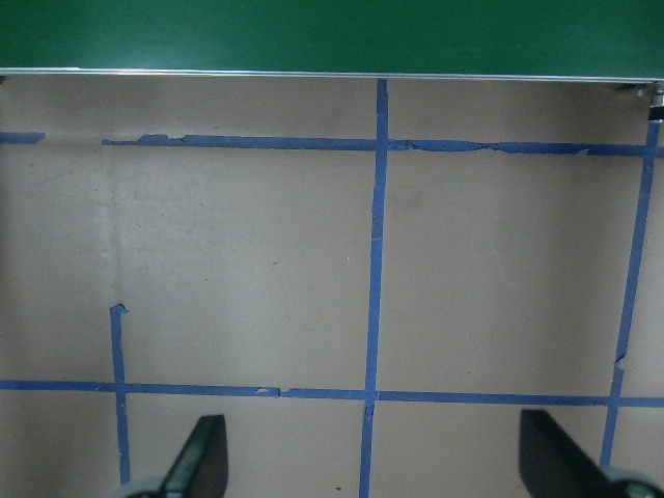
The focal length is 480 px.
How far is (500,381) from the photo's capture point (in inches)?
18.55

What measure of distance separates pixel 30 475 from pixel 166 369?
193 millimetres

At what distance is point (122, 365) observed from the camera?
0.474m

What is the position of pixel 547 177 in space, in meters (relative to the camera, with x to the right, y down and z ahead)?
(0.192, -0.064, 0.436)

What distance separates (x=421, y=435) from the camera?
19.01 inches

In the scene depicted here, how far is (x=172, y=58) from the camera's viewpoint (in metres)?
0.352

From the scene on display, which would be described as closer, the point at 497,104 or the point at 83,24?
the point at 83,24

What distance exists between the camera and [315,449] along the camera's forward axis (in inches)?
19.19

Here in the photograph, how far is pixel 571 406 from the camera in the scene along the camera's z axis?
475 mm

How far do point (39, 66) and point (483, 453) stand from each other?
521 mm

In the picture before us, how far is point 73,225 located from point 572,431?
0.526m

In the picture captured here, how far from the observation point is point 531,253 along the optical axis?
448mm

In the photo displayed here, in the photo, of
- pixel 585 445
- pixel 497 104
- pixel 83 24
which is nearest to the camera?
pixel 83 24

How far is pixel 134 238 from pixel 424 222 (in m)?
0.272

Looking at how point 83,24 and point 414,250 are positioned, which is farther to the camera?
point 414,250

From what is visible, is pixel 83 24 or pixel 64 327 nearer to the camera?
pixel 83 24

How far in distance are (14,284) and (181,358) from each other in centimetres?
17.4

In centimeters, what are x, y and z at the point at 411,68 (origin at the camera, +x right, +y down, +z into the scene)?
(5.5, -13.0, 34.9)

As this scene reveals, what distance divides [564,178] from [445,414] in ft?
0.830

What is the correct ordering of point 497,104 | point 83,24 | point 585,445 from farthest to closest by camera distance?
point 585,445
point 497,104
point 83,24

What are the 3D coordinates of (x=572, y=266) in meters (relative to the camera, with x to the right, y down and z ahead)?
(0.221, 0.017, 0.450)

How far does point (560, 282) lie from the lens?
17.83 inches

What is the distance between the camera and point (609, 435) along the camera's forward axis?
48.0 centimetres
